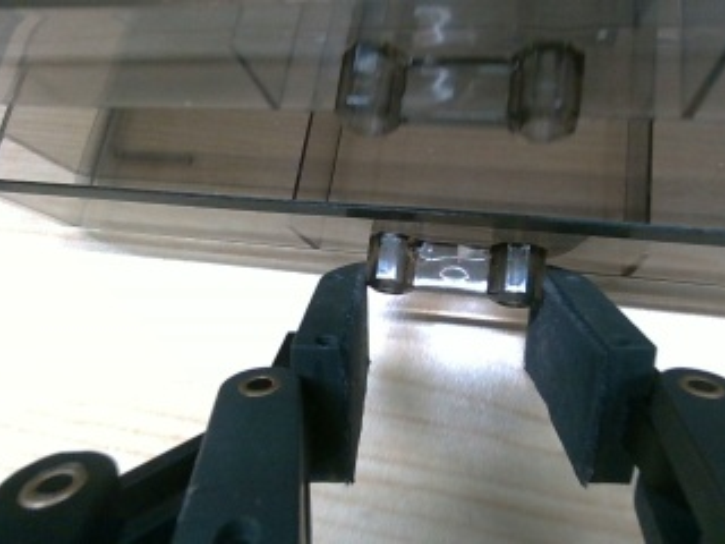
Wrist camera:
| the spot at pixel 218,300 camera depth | 134 mm |
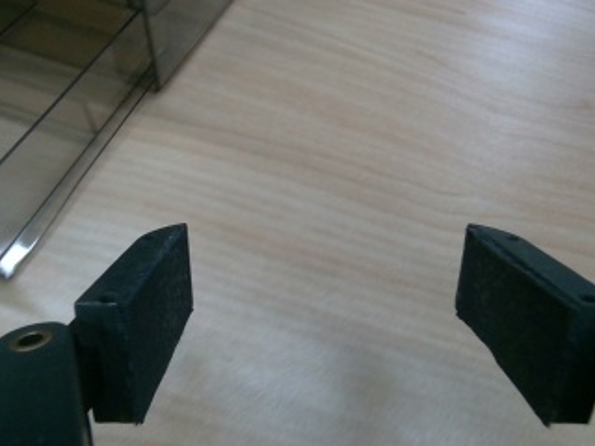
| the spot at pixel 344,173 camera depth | 173 mm |
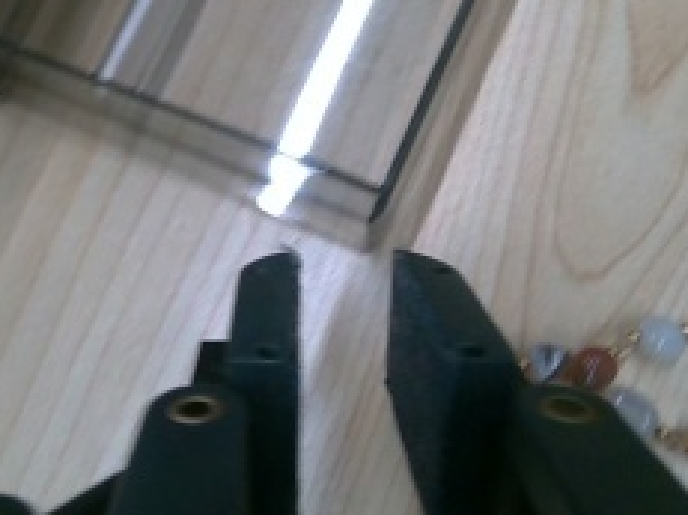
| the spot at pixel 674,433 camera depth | 131 mm |
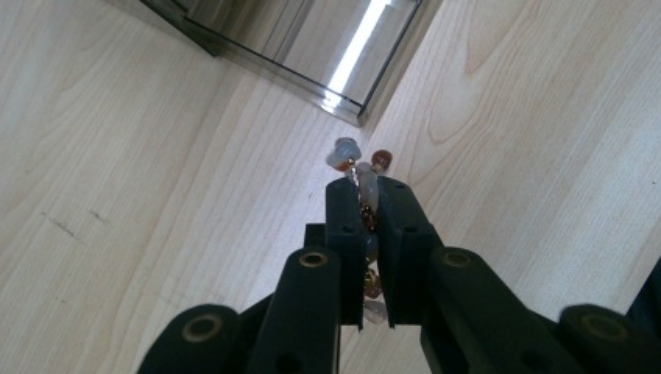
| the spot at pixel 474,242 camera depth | 185 mm |
